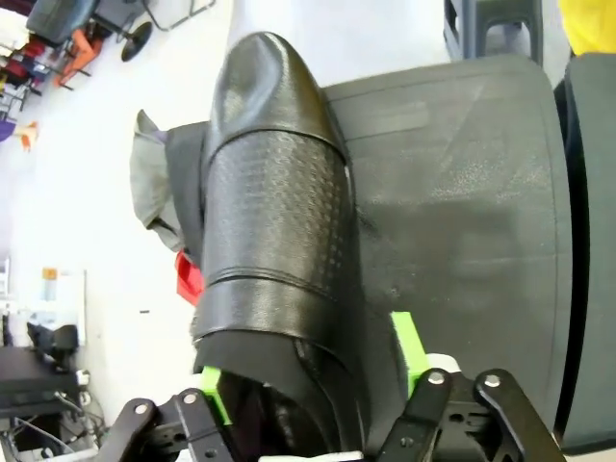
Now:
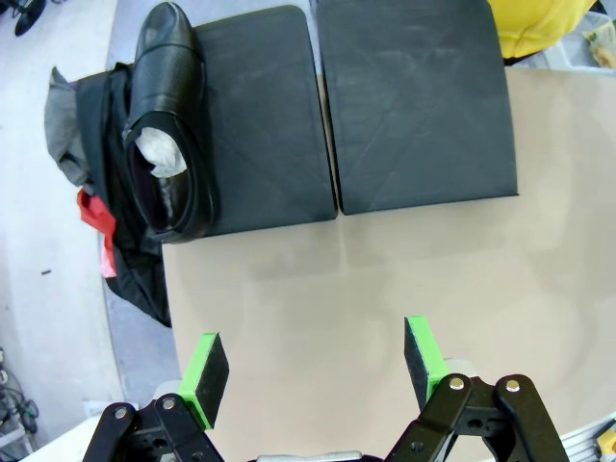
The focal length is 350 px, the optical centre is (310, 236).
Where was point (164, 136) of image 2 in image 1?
hidden
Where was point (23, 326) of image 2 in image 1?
[114, 358]
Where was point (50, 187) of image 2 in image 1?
hidden
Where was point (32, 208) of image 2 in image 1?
[135, 244]
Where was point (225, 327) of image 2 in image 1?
out of view
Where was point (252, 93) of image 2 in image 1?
[449, 247]
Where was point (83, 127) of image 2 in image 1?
[176, 193]
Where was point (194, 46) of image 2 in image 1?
[330, 137]
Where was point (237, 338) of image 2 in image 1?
out of view
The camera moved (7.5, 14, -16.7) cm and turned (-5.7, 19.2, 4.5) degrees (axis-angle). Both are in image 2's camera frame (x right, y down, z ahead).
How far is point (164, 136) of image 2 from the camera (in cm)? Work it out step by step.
Same point in image 1: hidden, so can't triangulate
Depth by eye ≈ 30.9 cm
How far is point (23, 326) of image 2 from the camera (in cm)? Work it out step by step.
Same point in image 1: (114, 358)
Lens distortion: too large to triangulate
Depth by eye ≈ 150.7 cm
